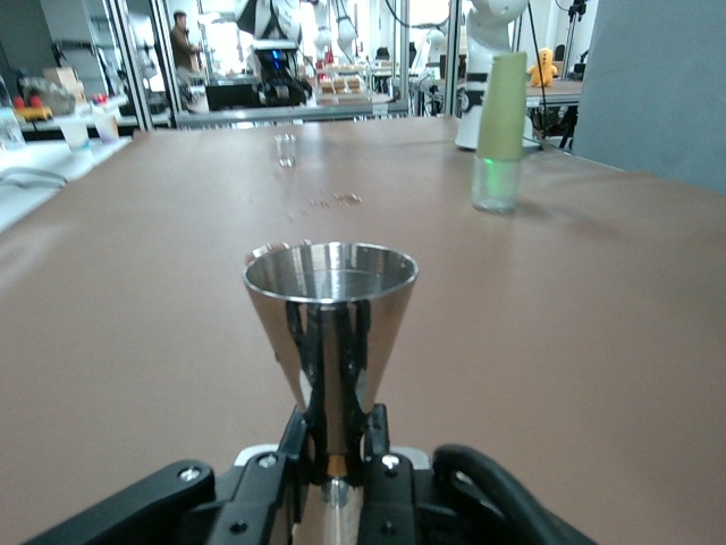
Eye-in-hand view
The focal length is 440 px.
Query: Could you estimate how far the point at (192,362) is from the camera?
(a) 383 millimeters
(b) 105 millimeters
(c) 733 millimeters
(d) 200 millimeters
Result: (a)
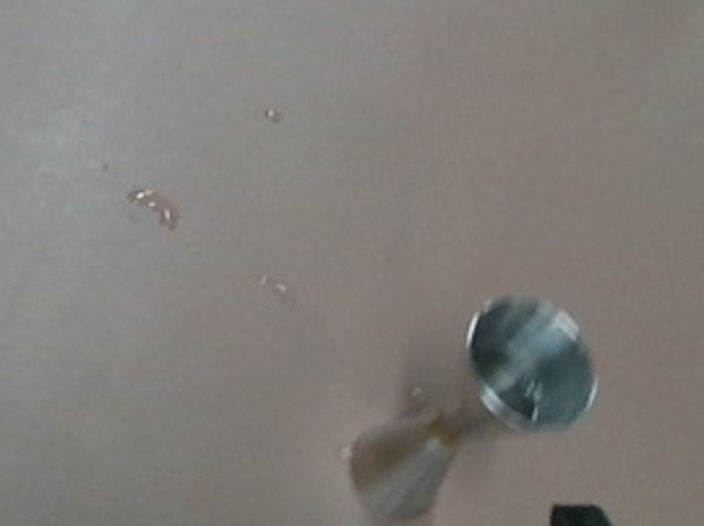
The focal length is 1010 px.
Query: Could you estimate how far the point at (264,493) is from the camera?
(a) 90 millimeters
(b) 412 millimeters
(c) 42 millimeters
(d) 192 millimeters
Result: (b)
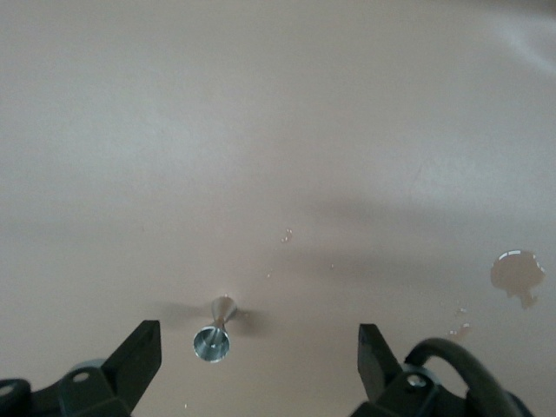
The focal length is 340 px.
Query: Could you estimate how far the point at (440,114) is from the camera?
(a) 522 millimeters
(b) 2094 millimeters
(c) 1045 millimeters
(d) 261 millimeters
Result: (a)
